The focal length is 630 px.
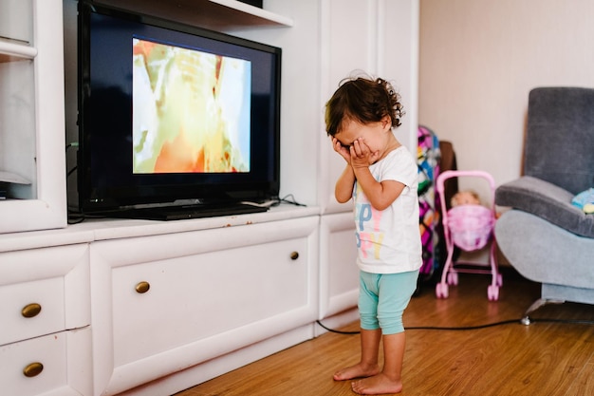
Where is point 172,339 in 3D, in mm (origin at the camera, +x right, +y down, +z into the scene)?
(-357, 404, 1796)

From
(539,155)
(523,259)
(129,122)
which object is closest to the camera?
(129,122)

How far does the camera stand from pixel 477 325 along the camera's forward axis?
2.63m

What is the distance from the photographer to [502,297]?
10.5 ft

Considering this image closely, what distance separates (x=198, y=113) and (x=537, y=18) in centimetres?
235

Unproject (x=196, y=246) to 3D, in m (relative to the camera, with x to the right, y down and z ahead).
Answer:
(-0.29, 0.14, 1.84)

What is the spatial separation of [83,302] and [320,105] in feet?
4.05

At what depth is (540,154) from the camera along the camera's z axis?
3.18 meters

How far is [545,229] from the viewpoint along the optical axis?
2.56 m

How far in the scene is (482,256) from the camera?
12.4 ft

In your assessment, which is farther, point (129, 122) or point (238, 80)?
point (238, 80)

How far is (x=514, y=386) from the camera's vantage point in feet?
6.27

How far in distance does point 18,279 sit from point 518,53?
3082 mm

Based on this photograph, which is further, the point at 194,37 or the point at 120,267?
the point at 194,37

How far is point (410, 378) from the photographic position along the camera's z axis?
1.97 metres

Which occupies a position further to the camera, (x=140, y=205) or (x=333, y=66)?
(x=333, y=66)

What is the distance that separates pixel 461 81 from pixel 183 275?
2570 millimetres

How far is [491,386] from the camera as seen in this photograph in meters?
1.91

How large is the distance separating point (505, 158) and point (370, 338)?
6.85 ft

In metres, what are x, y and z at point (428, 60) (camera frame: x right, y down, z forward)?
(0.82, -0.86, 3.92)

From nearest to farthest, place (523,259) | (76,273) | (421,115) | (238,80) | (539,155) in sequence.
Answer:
(76,273) → (238,80) → (523,259) → (539,155) → (421,115)

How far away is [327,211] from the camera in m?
2.45

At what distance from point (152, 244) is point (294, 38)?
1134 millimetres
